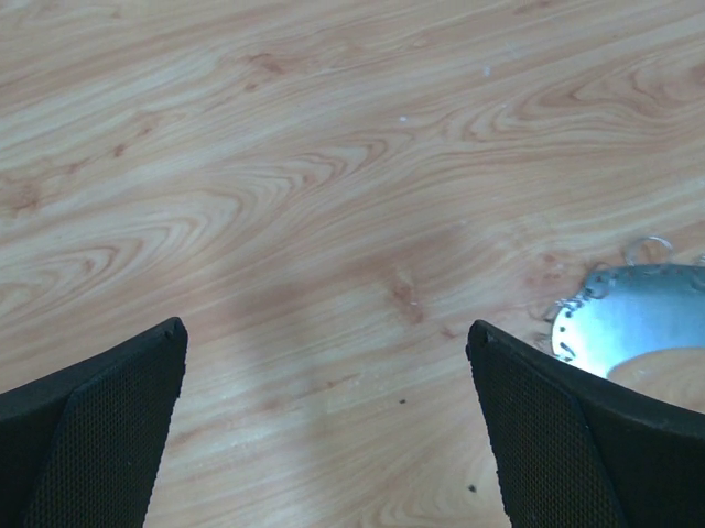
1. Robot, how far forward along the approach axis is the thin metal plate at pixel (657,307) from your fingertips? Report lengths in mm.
about 86 mm
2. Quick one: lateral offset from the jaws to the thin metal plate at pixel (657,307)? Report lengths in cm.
right by 19.7 cm
